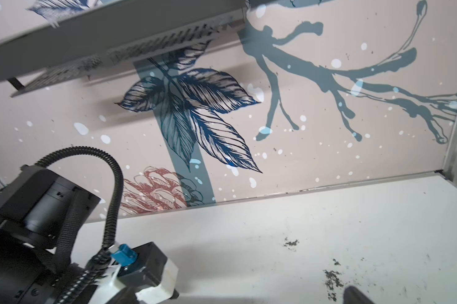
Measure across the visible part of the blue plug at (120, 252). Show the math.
Physical span ≈ 2.6 cm
Opposite edges: (112, 245), (132, 262)
Span in pixels = √((132 − 112)² + (262 − 245)²) = 26 px
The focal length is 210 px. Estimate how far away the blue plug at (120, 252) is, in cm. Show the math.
Depth = focal length × physical span ÷ span in pixels = 210 × 2.6 ÷ 26 = 21.0 cm
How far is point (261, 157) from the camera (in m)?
0.52
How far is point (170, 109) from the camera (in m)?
0.49
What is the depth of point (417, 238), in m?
0.34
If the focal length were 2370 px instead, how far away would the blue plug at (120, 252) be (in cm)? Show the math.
Depth = focal length × physical span ÷ span in pixels = 2370 × 2.6 ÷ 26 = 237.0 cm
